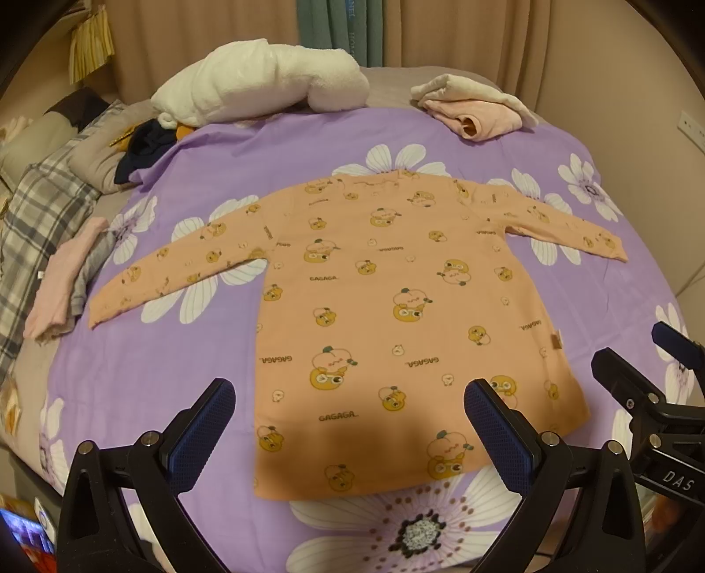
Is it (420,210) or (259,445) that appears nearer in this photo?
(259,445)

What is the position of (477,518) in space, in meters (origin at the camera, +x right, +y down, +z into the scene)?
(0.117, 0.198, 0.172)

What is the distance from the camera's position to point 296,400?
246 mm

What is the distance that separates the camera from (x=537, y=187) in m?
0.449

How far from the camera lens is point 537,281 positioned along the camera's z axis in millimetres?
316

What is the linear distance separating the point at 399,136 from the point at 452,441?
1.846 ft

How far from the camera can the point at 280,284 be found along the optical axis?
12.41 inches

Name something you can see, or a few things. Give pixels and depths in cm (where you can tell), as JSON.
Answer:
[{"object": "purple flowered bed sheet", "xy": [154, 375], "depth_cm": 26.0}, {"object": "pink cloth", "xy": [62, 278]}, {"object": "plaid cover", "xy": [40, 221]}, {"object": "white fluffy blanket", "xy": [260, 86], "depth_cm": 39.0}]

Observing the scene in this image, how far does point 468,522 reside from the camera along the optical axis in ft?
0.562

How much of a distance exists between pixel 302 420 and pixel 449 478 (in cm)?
14.7

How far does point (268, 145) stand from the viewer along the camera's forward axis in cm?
50.3

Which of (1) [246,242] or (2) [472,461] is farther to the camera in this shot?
(1) [246,242]

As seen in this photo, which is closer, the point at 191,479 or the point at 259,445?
the point at 191,479

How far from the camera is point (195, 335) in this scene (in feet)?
0.954

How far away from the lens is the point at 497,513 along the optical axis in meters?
0.172

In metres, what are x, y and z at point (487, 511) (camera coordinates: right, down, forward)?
(0.127, 0.194, 0.174)

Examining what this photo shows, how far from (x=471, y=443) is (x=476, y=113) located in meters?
0.601

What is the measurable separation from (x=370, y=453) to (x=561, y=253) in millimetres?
414
